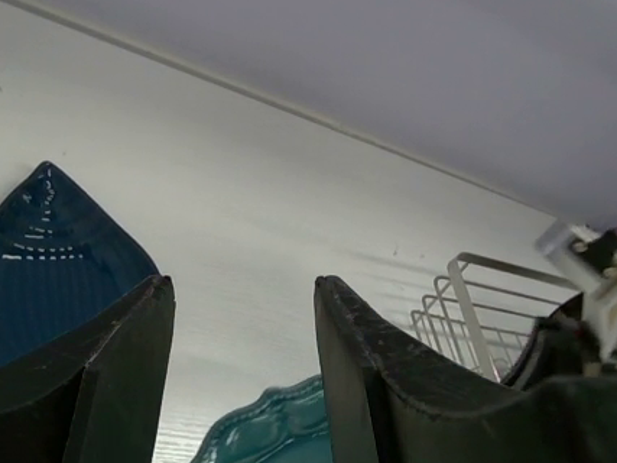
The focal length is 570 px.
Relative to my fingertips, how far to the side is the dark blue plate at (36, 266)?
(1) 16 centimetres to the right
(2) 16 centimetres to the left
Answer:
(2) 16 centimetres to the left
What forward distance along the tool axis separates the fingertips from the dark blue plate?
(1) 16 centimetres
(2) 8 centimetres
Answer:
(1) 16 centimetres
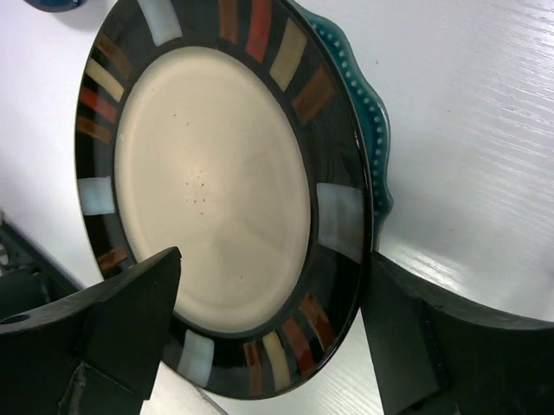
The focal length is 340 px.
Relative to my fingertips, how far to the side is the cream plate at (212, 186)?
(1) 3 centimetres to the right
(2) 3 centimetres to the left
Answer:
(2) 3 centimetres to the left
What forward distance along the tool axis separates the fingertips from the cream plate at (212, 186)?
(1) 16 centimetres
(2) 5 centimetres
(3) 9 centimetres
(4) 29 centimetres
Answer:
(2) 5 centimetres
